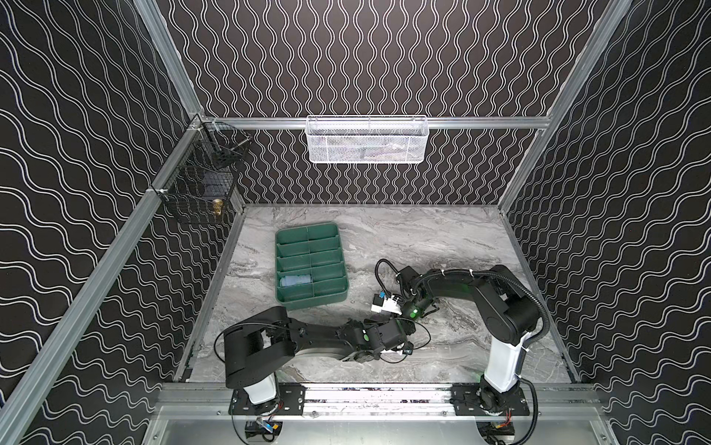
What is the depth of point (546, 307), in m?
0.985
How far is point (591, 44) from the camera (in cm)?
76.8
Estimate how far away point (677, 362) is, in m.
0.567
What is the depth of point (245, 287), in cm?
98.1
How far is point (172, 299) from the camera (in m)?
0.818
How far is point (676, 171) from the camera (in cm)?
56.6
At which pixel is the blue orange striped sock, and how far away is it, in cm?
(292, 279), 94.7 cm
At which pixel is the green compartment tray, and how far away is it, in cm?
(315, 250), 102.4 cm
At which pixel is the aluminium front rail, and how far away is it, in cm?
(341, 403), 76.7 cm
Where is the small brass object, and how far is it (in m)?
(217, 203), 0.831 m
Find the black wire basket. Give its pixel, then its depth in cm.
(201, 182), 93.9 cm
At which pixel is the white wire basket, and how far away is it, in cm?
(373, 139), 104.0 cm
